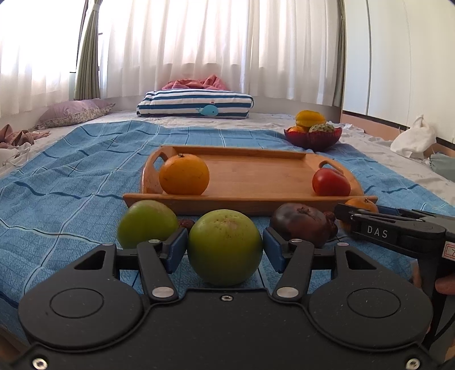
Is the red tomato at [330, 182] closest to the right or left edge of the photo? Right.
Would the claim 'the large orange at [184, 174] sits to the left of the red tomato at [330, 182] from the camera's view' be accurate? Yes.
